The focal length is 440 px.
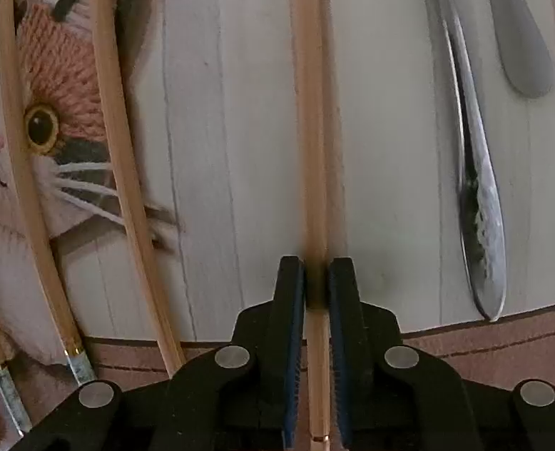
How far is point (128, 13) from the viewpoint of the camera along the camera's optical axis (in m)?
0.118

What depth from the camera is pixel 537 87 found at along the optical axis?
0.374 ft

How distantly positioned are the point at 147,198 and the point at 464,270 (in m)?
0.100

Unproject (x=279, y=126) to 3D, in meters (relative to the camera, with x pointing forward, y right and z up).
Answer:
(0.123, 0.001, 0.028)

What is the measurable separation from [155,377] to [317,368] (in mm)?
57

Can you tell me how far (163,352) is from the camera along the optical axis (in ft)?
0.452

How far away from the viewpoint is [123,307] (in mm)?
139

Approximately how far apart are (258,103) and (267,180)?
0.073ft

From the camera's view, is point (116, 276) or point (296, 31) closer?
point (296, 31)

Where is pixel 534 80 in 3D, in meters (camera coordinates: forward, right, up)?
(0.114, 0.079, 0.043)

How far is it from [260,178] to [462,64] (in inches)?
2.70

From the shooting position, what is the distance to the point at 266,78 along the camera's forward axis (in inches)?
4.71

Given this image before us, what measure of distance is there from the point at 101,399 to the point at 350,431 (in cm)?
4.5

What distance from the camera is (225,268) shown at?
0.133 meters

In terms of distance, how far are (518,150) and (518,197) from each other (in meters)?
0.015

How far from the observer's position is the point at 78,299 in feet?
0.460

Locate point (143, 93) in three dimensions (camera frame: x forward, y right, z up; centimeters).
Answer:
(12.3, -4.1, 3.8)

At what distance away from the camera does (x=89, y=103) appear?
0.124 meters

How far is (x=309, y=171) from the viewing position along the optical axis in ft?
0.408

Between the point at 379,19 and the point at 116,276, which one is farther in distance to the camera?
the point at 116,276
